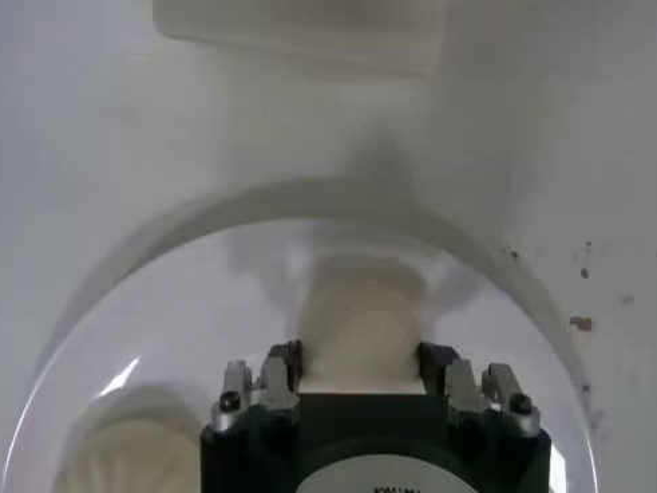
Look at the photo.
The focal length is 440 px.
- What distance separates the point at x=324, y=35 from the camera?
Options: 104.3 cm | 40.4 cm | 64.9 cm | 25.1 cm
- 25.1 cm
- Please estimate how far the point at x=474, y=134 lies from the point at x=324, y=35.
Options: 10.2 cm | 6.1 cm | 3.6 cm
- 10.2 cm
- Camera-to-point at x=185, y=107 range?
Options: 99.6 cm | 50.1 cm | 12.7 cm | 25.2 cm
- 25.2 cm
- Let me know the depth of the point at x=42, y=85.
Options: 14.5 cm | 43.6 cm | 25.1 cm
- 25.1 cm
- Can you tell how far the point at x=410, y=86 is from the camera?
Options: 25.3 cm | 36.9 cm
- 25.3 cm
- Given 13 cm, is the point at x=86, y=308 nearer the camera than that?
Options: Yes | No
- No
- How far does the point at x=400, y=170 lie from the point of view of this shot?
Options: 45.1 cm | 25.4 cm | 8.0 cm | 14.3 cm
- 25.4 cm
